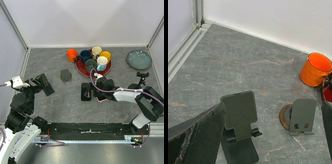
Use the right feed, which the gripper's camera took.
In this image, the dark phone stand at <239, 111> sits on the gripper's left.
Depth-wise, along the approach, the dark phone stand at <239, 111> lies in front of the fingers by 0.105 meters.
